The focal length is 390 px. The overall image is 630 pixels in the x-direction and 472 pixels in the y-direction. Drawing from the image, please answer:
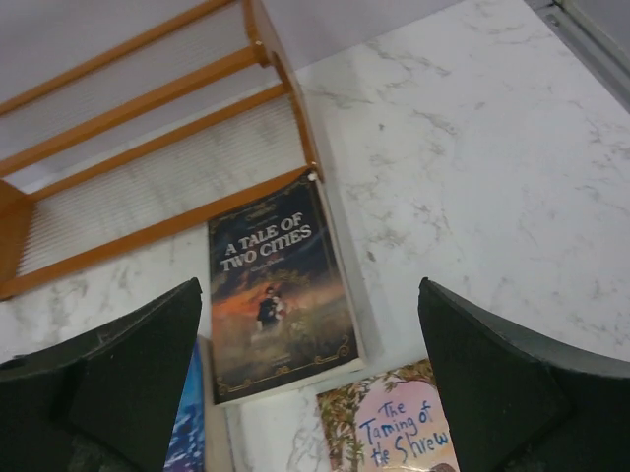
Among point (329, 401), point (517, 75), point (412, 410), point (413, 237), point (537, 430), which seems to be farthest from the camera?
point (517, 75)

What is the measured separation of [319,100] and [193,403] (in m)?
0.401

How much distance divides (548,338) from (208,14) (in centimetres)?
52.2

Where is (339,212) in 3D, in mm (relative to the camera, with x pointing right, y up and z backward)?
(29, 27, -426)

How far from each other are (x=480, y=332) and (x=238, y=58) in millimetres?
390

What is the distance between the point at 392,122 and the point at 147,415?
43.1 centimetres

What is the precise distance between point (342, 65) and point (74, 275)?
475 mm

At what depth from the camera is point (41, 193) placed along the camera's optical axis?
63.3 cm

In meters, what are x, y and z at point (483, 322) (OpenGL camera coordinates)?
(0.045, -0.022, -0.100)

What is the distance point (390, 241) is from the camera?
388 mm

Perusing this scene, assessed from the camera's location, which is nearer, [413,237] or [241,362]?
[241,362]

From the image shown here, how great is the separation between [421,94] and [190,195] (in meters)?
0.326

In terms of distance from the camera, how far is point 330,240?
1.212 feet

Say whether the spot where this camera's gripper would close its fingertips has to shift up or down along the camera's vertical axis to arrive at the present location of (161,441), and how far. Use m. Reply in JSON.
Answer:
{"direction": "down", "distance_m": 0.039}

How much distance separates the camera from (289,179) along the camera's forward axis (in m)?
0.445

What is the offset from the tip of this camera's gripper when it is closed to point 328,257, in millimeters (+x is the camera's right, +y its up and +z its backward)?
(16, 2, -213)

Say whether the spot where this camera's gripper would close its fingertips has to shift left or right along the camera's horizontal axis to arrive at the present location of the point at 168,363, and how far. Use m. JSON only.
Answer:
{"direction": "left", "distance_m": 0.042}

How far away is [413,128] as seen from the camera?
0.449 m

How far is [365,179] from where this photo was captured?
0.436 metres

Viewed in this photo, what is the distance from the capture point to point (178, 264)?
468mm

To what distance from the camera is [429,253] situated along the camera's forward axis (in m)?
0.367

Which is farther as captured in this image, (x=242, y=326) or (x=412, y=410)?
(x=242, y=326)

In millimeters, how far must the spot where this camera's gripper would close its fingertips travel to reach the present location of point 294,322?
207

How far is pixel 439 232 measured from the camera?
0.374m

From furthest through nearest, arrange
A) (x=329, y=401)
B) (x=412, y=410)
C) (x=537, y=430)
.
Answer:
(x=329, y=401) → (x=412, y=410) → (x=537, y=430)

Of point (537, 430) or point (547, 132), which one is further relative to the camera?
point (547, 132)

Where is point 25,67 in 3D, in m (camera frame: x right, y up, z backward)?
(-0.372, 0.220, -0.493)
